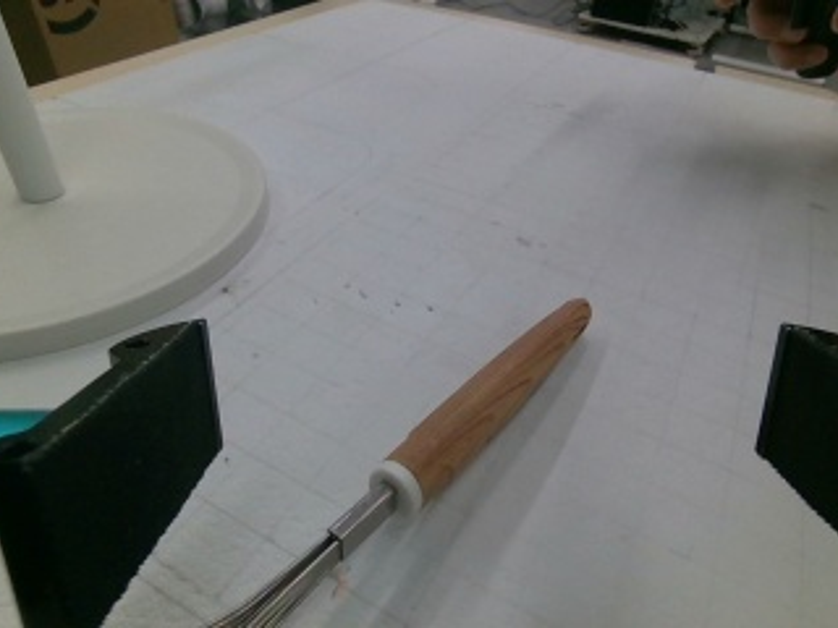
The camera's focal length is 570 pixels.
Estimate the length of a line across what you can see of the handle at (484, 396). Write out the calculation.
True size ≈ 1.7 cm
Edges: (470, 382), (507, 419)
Size in the image = √((507 − 470)² + (419 − 382)²) = 52 px
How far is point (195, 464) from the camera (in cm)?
8.7
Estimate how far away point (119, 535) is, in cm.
6.9
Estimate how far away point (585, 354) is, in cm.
23.1
